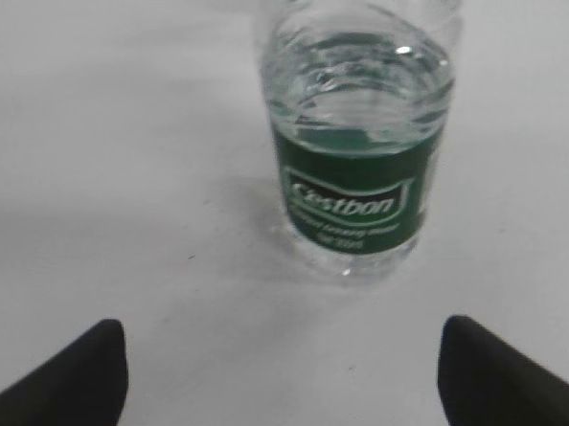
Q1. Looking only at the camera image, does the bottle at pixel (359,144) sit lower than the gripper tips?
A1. no

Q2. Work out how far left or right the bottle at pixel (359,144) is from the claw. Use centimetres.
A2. 3 cm right

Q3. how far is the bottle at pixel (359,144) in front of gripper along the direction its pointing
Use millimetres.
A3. about 67 mm

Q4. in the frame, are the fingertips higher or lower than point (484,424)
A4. higher

